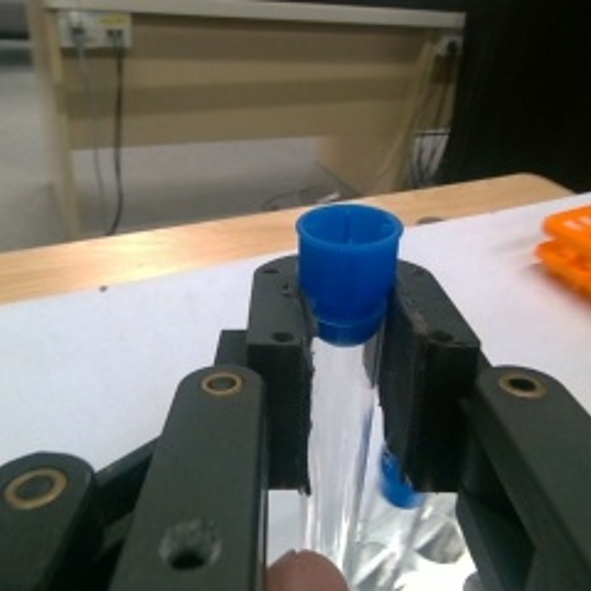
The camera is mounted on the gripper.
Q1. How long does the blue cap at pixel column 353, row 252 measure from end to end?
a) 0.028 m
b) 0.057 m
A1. a

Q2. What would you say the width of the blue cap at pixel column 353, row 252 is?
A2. 0.017 m

